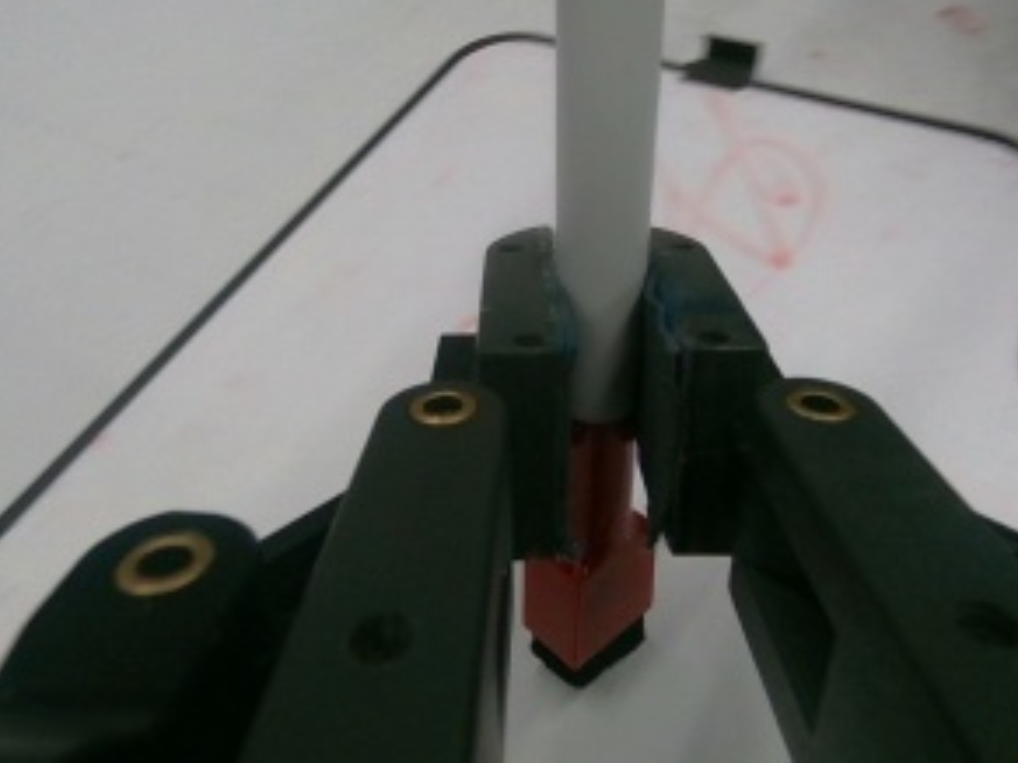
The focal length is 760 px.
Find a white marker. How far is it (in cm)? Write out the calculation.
Position in the image: (596, 176)
Endpoints: (557, 173), (648, 173)
Span in the image = 648 - 557 = 91 px
Actual span ≈ 1.1 cm
Distance from the camera = focal length × actual span / span in the image = 760 × 1.1 / 91 = 9.2 cm
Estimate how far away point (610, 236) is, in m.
0.09
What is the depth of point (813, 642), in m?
0.07
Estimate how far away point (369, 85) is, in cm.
22.3
